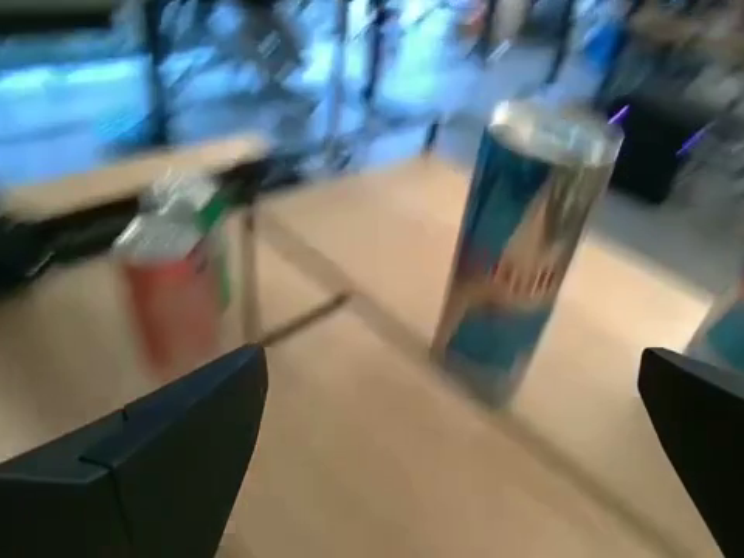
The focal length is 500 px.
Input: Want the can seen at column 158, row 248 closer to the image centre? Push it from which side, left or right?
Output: Left
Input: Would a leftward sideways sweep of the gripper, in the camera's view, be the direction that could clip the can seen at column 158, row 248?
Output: Yes
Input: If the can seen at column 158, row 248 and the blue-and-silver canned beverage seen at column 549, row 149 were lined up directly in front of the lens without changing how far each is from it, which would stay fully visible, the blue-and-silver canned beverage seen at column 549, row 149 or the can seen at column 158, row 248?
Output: The blue-and-silver canned beverage
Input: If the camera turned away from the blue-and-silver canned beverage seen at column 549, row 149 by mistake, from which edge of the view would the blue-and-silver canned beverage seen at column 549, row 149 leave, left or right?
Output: Right
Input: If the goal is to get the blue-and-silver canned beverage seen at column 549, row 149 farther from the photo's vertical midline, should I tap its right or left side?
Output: Left
